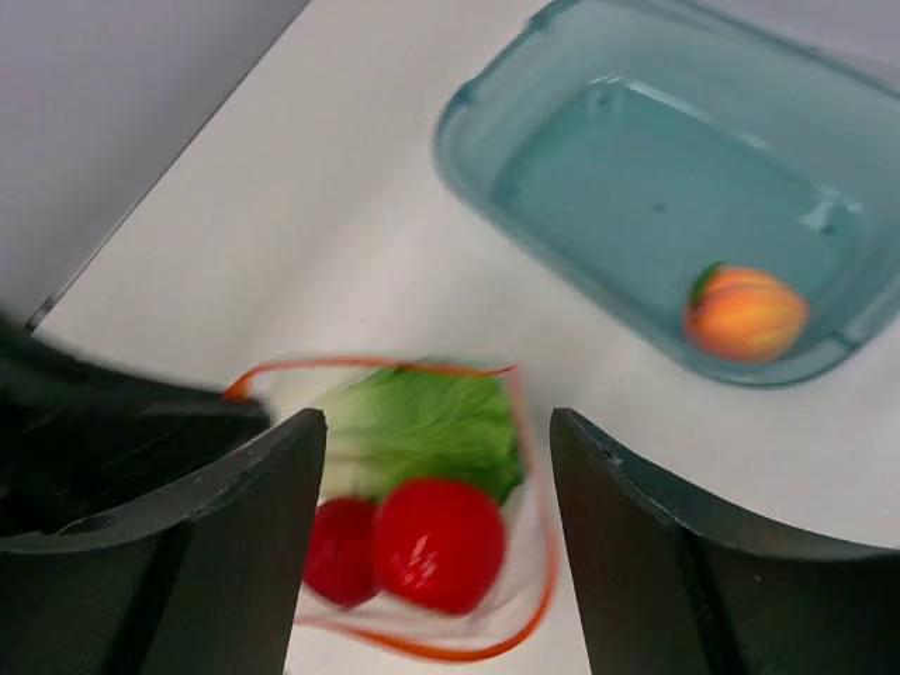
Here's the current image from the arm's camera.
Prompt: Is the gap between the fingertips and the peach smaller than 10 centimetres? Reply YES or NO.
Response: NO.

